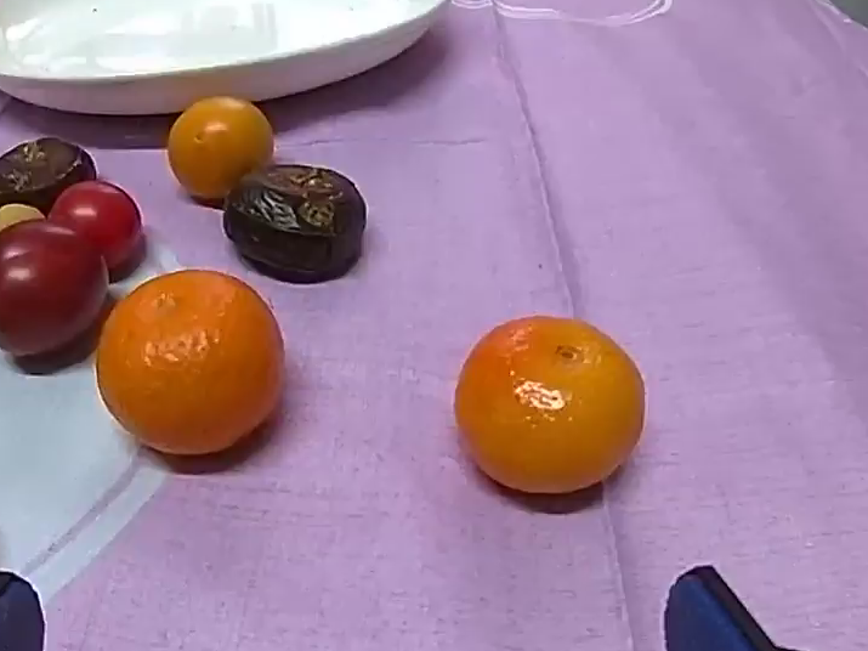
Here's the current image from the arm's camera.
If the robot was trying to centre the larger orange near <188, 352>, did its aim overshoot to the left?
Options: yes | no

no

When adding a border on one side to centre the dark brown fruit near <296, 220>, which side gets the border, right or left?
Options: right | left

left

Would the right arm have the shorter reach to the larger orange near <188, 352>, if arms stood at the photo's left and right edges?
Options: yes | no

no

